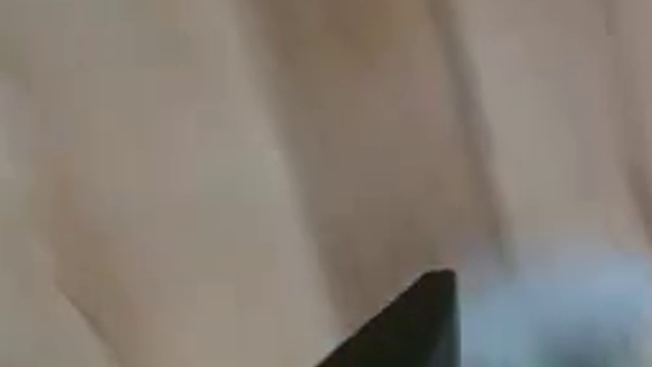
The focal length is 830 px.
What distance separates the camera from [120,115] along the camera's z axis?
0.183m

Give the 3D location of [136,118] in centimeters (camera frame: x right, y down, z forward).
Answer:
(-3.8, -1.4, 18.3)

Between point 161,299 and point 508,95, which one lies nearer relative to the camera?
point 508,95

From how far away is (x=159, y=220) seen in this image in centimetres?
19.1

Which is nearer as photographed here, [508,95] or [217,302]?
[508,95]

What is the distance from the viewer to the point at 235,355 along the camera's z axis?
20.3cm

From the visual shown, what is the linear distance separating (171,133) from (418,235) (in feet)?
0.190

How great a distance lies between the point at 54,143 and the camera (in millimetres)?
185

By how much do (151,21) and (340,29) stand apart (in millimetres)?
37

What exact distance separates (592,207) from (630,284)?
23 millimetres

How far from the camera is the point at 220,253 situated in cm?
19.4

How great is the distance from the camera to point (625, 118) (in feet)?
0.583

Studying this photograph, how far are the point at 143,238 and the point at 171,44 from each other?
44mm

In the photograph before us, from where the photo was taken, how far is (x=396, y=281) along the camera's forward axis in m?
0.195

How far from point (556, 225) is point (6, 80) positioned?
120 mm

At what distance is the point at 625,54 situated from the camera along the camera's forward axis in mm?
172

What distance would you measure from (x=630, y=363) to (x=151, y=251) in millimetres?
118

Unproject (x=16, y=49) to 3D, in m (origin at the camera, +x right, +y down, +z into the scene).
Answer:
(-0.060, -0.027, 0.178)

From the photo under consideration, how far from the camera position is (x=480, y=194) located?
0.610ft

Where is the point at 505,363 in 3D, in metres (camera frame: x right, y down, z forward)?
(0.045, 0.045, 0.201)
